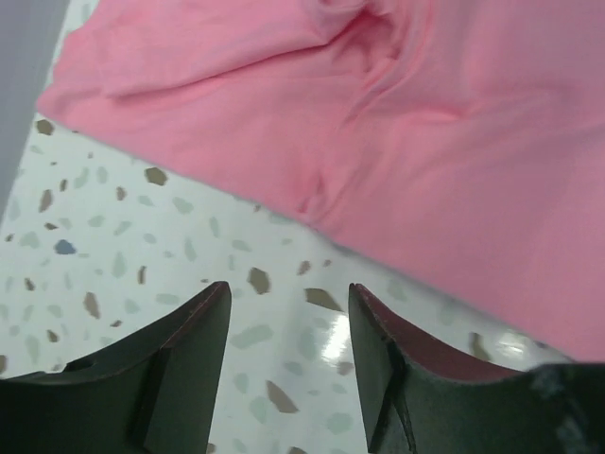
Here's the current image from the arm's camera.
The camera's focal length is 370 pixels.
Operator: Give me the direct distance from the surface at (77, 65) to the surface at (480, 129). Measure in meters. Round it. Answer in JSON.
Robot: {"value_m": 0.29}
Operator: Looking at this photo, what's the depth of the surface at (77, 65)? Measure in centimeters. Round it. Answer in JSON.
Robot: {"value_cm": 28}
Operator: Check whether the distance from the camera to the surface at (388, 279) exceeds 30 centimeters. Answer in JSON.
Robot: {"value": false}
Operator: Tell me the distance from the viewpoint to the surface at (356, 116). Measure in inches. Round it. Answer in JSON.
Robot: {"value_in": 9}
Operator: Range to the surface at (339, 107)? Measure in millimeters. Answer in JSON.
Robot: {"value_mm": 236}
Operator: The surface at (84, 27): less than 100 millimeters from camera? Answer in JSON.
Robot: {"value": false}
